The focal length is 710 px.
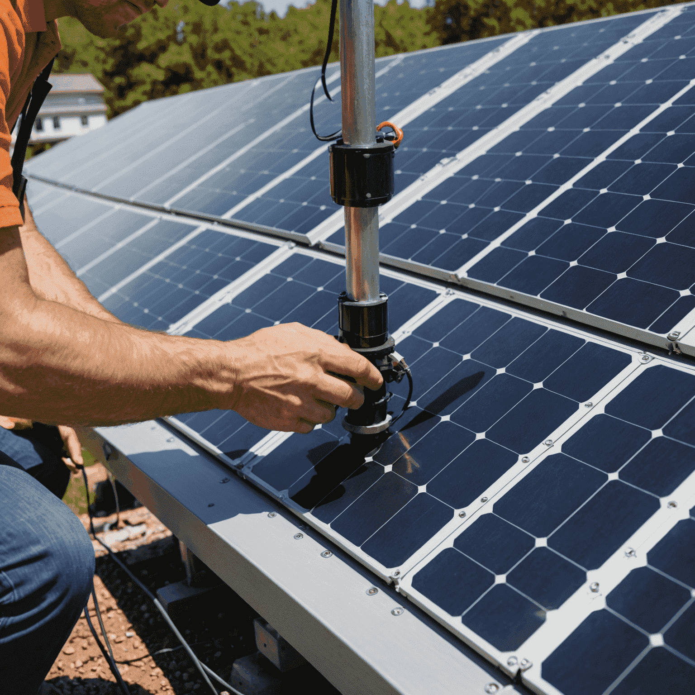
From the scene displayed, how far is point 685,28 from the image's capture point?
4.93 m

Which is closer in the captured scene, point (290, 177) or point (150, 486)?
point (150, 486)

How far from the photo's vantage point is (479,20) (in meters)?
32.1

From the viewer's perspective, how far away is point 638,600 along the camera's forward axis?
81.1 inches

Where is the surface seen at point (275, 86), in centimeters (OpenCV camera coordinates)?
(-92, -332, 900)

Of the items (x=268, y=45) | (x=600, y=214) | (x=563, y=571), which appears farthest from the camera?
(x=268, y=45)

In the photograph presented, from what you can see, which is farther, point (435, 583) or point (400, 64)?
point (400, 64)

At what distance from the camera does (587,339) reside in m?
2.99

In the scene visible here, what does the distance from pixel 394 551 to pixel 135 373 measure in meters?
1.12

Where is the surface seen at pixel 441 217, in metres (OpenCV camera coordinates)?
(0.57, -0.79, 4.27)

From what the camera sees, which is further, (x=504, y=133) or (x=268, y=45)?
(x=268, y=45)

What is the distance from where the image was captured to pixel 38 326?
7.25 feet

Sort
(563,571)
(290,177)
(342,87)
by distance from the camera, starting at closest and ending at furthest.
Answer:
(563,571) < (342,87) < (290,177)

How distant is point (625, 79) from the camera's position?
460 centimetres

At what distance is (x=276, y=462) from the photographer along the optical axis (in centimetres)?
326

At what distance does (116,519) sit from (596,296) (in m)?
4.40

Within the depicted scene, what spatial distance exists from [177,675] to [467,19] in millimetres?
33321

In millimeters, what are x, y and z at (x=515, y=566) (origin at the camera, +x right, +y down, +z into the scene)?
(551, 717, 2316)

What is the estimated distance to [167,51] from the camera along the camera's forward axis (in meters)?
40.7

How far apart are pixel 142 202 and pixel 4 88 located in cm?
491

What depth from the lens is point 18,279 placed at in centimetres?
221

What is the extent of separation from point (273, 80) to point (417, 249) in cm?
628

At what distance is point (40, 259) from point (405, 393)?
1.98 m
